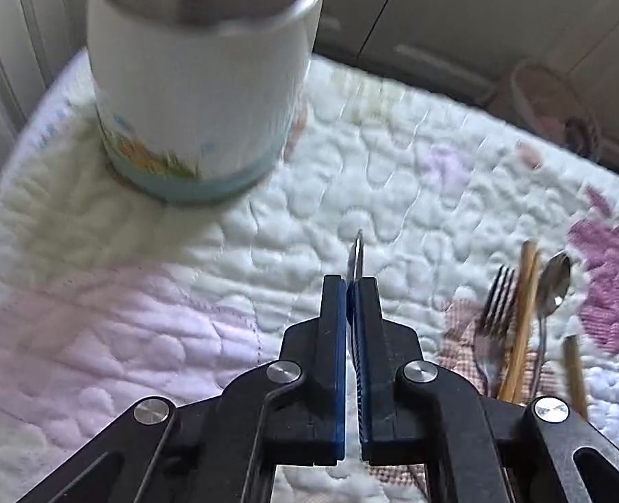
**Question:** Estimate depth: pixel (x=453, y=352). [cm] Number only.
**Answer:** 21.8

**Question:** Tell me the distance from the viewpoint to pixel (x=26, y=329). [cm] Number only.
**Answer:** 16.4

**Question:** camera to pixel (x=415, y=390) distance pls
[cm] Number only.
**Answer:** 7.8

